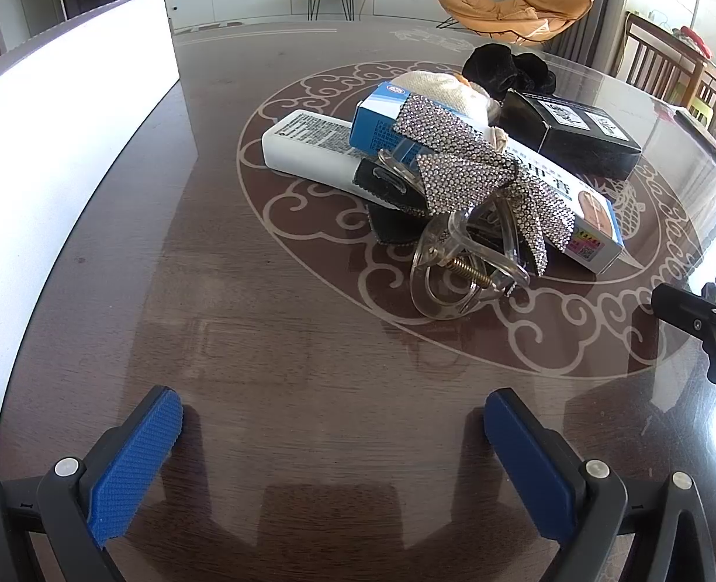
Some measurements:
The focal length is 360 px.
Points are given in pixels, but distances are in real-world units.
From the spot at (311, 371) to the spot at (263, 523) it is 54 mm.
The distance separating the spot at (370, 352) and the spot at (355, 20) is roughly 2782 mm.
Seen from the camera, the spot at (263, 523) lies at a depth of 90 mm.
